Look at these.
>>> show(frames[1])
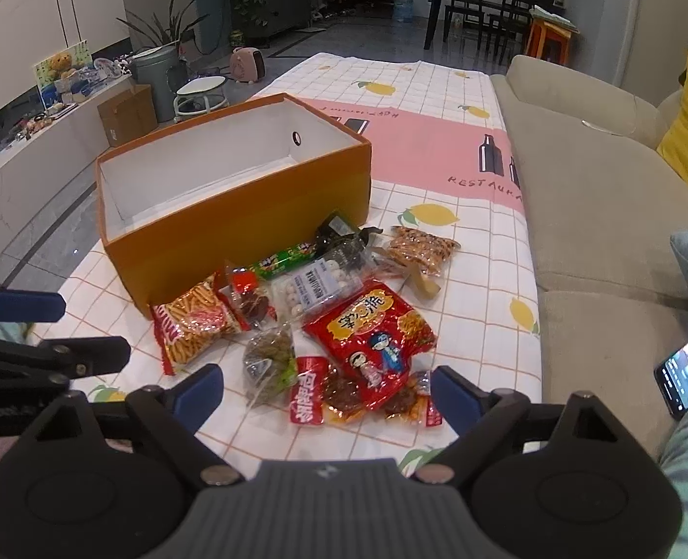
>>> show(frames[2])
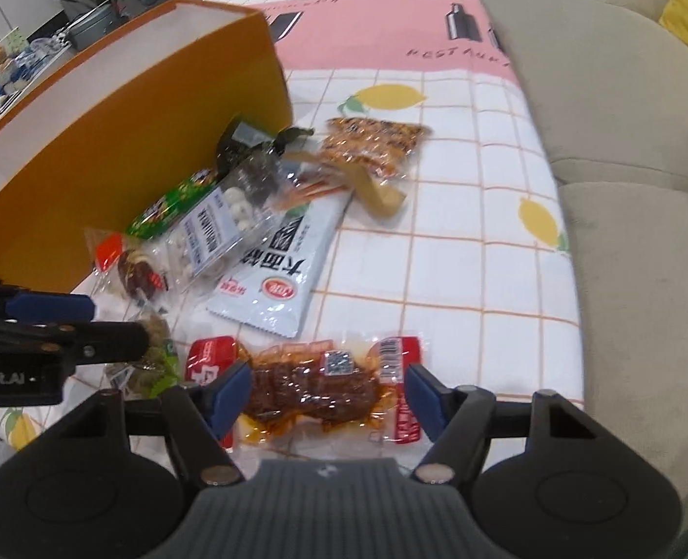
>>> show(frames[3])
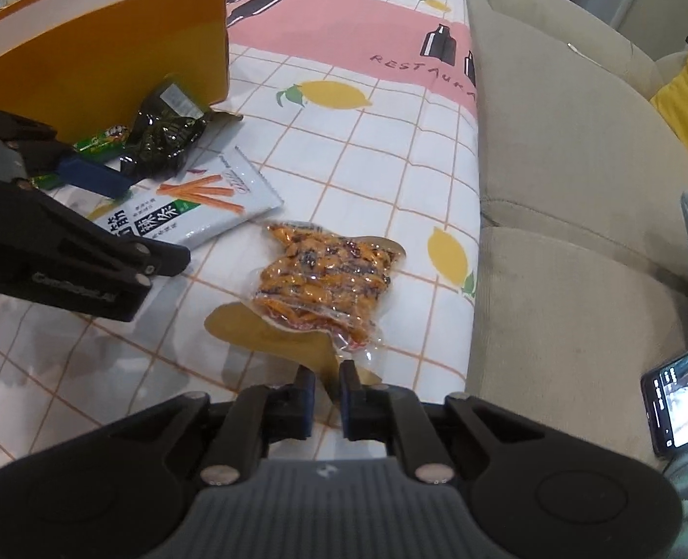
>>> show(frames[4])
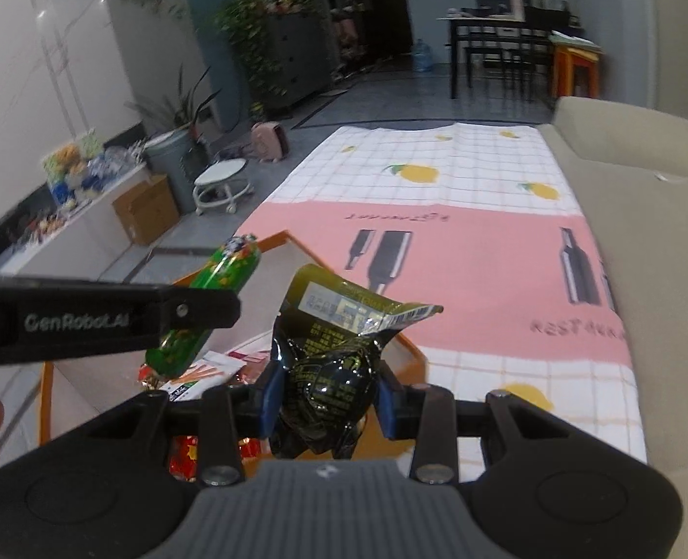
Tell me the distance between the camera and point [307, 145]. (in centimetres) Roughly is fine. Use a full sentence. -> The distance from the camera to point [307, 145] is 224 cm.
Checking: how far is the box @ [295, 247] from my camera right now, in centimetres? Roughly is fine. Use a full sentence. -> The camera is separated from the box @ [295, 247] by 36 cm.
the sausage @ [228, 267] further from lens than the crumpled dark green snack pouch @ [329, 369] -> yes
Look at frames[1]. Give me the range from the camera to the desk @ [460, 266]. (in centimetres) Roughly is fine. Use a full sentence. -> The estimated depth of the desk @ [460, 266] from the camera is 42 cm.
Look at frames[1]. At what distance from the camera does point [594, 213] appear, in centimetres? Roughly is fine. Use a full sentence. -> The distance between the camera and point [594, 213] comes out to 52 cm.
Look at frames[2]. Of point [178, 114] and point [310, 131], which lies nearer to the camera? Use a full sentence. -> Of point [178, 114] and point [310, 131], the camera is closer to point [178, 114].
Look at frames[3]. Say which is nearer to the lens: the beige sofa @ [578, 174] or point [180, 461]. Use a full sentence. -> Looking at the beige sofa @ [578, 174] and point [180, 461], the camera sits closer to point [180, 461].
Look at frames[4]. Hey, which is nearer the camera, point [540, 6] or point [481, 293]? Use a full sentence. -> Comparing point [540, 6] and point [481, 293], the smaller distance from the camera belongs to point [481, 293].
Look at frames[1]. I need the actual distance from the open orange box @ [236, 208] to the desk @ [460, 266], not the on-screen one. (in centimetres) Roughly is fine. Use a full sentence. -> The straight-line distance between the open orange box @ [236, 208] and the desk @ [460, 266] is 26 cm.
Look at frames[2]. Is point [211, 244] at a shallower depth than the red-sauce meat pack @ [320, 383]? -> no
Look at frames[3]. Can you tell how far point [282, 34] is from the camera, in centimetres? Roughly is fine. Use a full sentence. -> Looking through the camera, point [282, 34] is about 36 cm away.
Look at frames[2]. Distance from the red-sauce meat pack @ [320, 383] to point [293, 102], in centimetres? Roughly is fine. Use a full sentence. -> The red-sauce meat pack @ [320, 383] lies at a distance from point [293, 102] of about 28 cm.
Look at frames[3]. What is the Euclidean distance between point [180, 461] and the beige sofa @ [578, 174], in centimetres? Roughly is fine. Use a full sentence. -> The straight-line distance between point [180, 461] and the beige sofa @ [578, 174] is 43 cm.
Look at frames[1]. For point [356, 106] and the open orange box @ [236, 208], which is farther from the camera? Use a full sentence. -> As for point [356, 106] and the open orange box @ [236, 208], the farther away is point [356, 106].
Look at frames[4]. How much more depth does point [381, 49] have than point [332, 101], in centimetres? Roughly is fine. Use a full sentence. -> Point [381, 49] is more remote from the camera than point [332, 101] by 160 cm.
